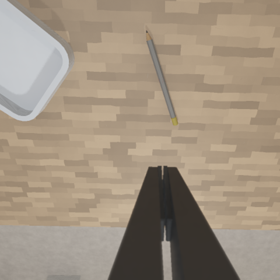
Looking down the gripper's axis, how far ahead of the tips is the pencil? Roughly is fine. Answer: roughly 24 cm
Current distance from fingertips to the tray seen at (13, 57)? Roughly is fine. Answer: roughly 31 cm
